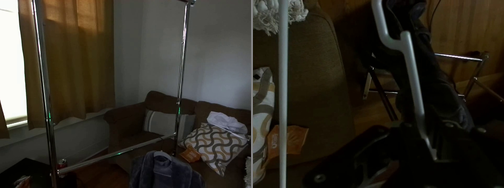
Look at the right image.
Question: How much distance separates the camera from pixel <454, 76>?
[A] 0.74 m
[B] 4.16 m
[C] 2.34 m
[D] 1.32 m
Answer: D

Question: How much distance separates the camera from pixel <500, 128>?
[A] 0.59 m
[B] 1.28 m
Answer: B

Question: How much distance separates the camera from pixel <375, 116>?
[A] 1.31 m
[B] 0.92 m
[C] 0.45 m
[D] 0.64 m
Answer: A

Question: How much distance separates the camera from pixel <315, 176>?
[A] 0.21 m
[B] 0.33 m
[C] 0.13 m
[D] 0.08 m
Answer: D

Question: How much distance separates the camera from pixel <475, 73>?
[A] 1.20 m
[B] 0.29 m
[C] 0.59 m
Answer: A

